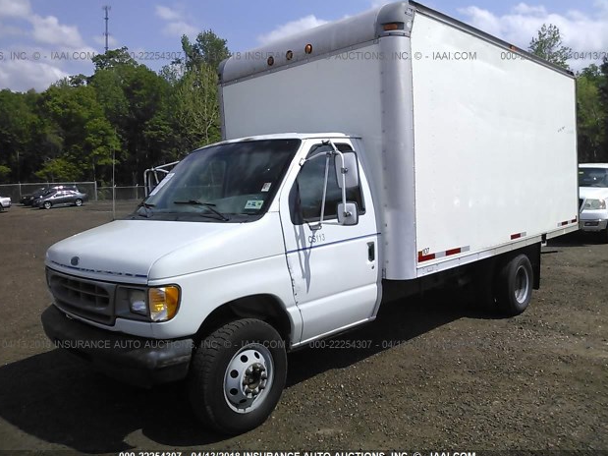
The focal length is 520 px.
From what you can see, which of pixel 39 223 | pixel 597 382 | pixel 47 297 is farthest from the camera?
pixel 39 223

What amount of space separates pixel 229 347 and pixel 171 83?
68.7 metres

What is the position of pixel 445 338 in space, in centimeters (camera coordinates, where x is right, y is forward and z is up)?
(163, 595, -127)

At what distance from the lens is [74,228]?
20.1 metres

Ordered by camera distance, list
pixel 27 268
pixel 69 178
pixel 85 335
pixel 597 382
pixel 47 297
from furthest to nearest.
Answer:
pixel 69 178 > pixel 27 268 > pixel 47 297 > pixel 597 382 > pixel 85 335

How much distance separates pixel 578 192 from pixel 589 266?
2.30 meters

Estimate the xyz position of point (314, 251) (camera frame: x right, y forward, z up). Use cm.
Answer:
(9, 429, -19)

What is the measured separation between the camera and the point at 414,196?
4819 millimetres

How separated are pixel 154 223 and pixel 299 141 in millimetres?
1387

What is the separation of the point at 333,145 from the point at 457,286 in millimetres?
3066

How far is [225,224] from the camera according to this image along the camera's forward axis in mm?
3879

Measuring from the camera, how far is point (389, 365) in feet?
16.9

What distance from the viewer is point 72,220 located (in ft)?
80.7

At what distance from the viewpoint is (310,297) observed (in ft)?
14.0

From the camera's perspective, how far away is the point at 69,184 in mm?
42476

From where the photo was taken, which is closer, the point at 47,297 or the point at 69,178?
the point at 47,297

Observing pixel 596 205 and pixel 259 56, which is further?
pixel 596 205

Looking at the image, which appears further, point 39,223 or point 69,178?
point 69,178

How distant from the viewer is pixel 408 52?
4714mm

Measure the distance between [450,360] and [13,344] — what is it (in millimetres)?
4907

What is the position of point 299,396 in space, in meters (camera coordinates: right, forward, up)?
(-0.04, 4.50, -1.47)

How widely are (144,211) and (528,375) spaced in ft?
12.6

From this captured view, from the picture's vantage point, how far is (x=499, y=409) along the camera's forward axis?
4161 mm
